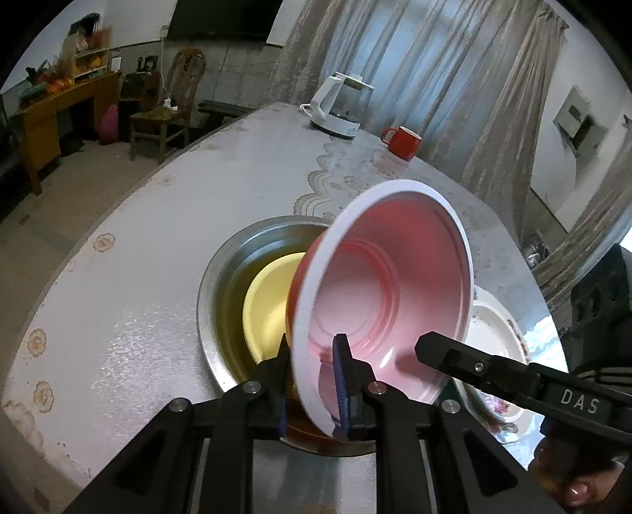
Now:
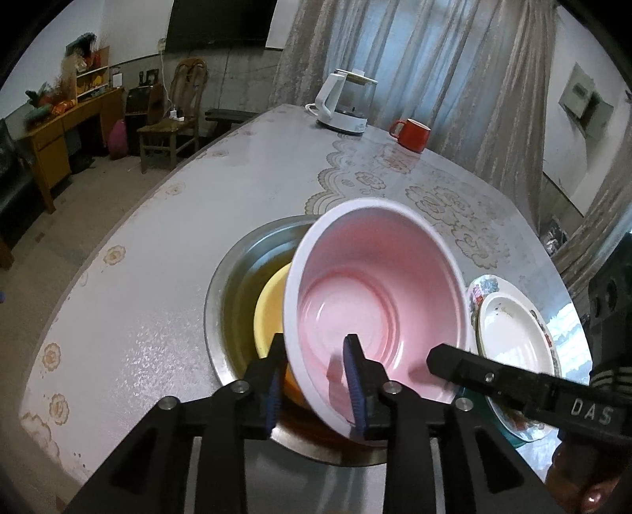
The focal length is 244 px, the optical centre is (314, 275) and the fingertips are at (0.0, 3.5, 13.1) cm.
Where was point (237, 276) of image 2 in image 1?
[228, 271]
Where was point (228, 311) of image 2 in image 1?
[219, 305]
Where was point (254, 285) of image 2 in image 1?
[243, 280]
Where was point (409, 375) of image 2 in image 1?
[395, 365]
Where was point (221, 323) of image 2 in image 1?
[213, 316]
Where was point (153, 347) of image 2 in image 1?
[140, 337]
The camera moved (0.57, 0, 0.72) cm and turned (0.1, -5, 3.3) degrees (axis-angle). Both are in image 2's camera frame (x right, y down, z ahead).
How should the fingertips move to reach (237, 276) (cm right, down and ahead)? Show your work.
In image 1: (228, 271)
Lens distortion: small
Corrected for the turn = (228, 271) rotated by (-0.1, 5, -3.3) degrees = (251, 276)
Shift in x = 251 − 237 = 14 px
Pixels from centre = 251 − 314 = -63 px
Depth = (focal length × move right − pixels from centre × move ahead) ÷ shift = (244 × 0.57 − (-63) × 0.72) ÷ 14 = (139.08 − (-45.36)) ÷ 14 = 184.44 ÷ 14 = 13.2 cm
Right of the camera ≈ -4.3 cm
Down from the camera ≈ 0.0 cm
Offset = (right, down, depth) − fingertips = (-4.3, 0.0, 13.2) − (0.0, 3.5, 13.1) = (-4.3, -3.5, 0.1) cm
Between the fingers? no
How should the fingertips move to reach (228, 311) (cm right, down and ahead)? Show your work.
In image 1: (219, 305)
Lens distortion: too large to triangulate
Estimated depth ≈ 12.7 cm
Right of the camera ≈ -4.7 cm
Down from the camera ≈ 2.0 cm
Offset = (right, down, depth) − fingertips = (-4.7, 2.0, 12.7) − (0.0, 3.5, 13.1) = (-4.7, -1.5, -0.4) cm
Between the fingers? maybe
